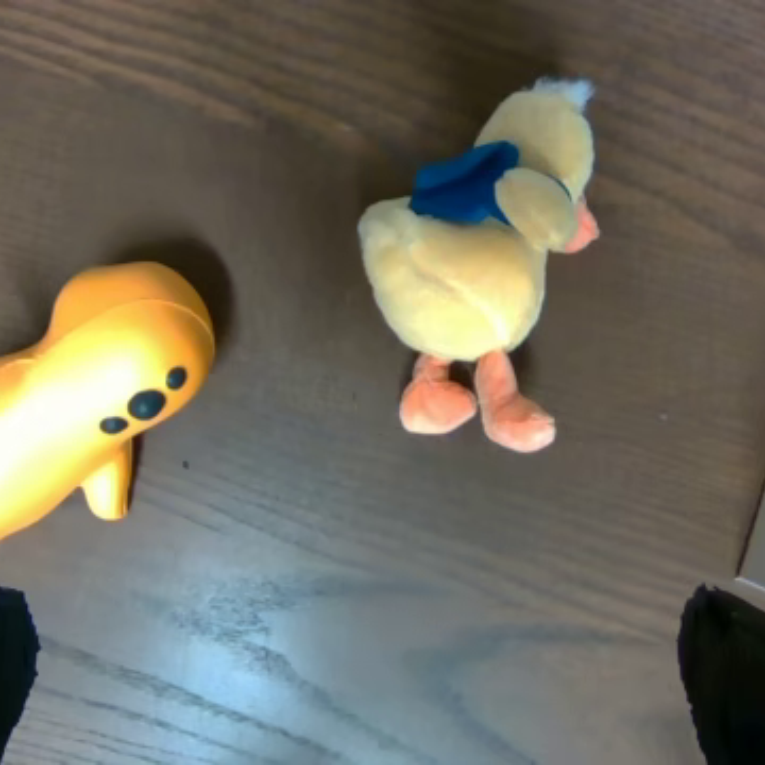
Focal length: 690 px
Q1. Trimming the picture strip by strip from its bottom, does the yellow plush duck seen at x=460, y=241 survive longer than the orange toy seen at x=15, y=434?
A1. Yes.

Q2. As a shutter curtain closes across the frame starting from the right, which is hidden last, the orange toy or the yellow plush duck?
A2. The orange toy.

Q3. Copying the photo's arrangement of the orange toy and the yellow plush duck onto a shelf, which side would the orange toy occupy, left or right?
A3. Left.

